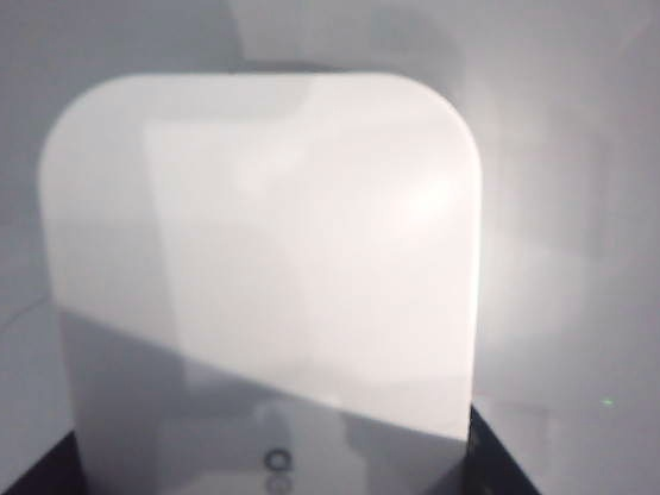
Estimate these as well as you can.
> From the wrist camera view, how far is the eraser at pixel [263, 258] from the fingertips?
It measures 32 mm.
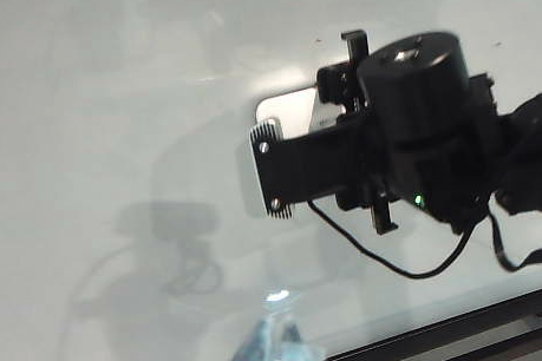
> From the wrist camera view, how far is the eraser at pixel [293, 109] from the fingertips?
It measures 428 mm.
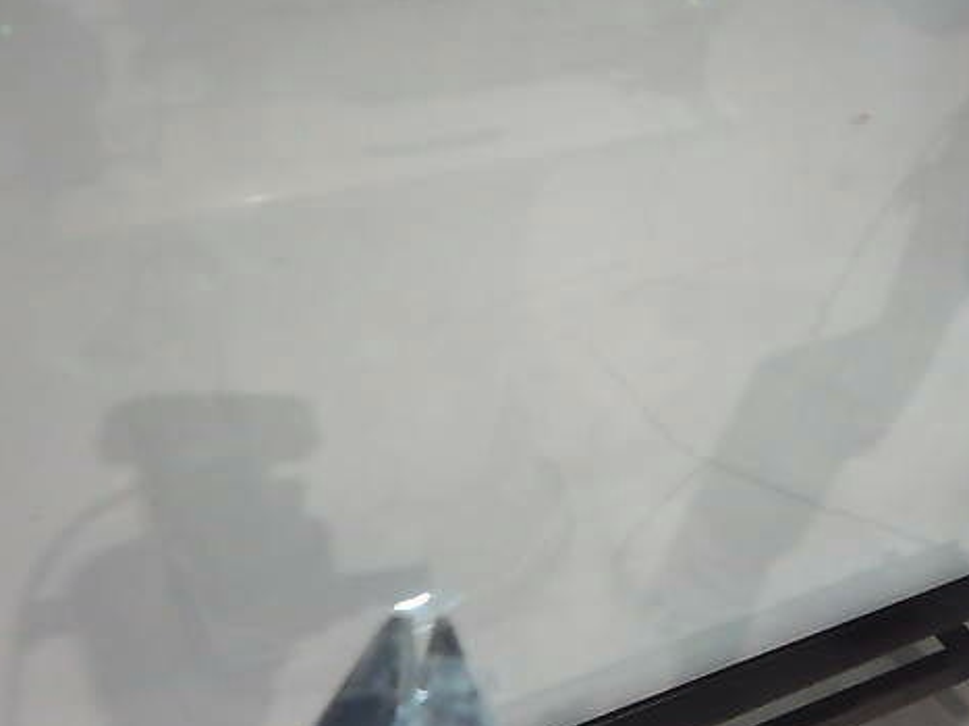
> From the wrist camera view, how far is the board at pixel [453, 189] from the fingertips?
It measures 325 mm.
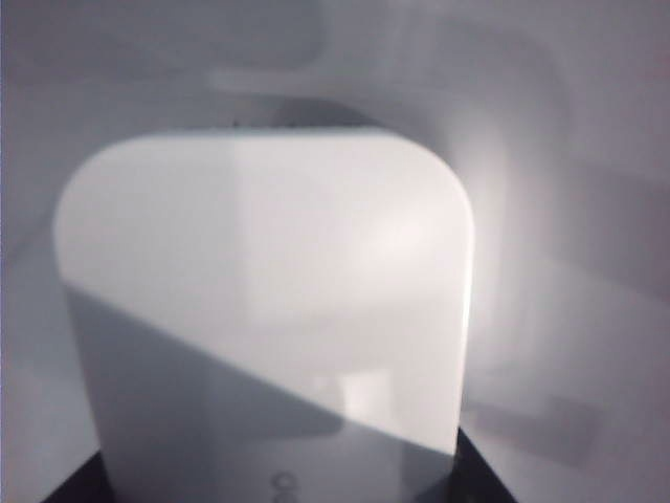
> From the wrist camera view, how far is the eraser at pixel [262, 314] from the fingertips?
It measures 30 mm.
